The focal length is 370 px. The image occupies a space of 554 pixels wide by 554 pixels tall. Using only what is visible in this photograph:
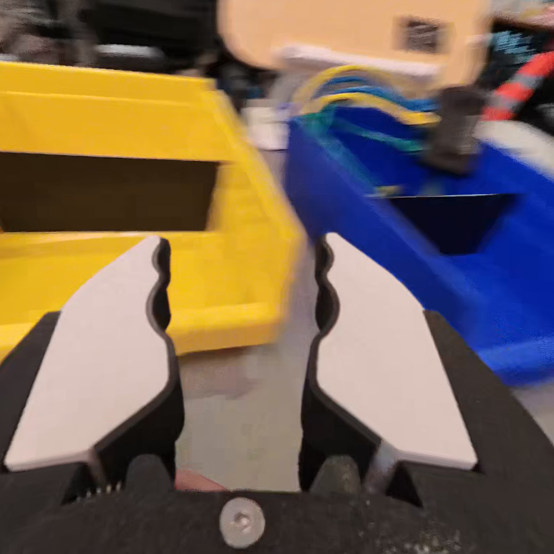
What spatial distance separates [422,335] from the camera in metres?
0.087

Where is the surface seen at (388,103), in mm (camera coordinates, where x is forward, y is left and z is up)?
(388, -111, 181)

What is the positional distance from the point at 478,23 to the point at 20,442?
65.0 cm

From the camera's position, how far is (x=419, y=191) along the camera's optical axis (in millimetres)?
443

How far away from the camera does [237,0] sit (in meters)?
0.410

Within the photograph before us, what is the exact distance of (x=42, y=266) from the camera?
278 millimetres

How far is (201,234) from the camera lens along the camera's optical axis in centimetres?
34.7

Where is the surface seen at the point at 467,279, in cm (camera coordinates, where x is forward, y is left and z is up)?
(38.6, -18.5, -0.1)

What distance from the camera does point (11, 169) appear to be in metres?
0.251

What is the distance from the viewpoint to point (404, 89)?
1.624 feet

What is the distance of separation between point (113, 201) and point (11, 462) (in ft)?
0.902

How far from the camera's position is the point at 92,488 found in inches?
2.44

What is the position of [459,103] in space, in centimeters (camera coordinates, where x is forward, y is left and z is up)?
(39.0, -18.2, 18.0)

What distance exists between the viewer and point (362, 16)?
1.495 ft
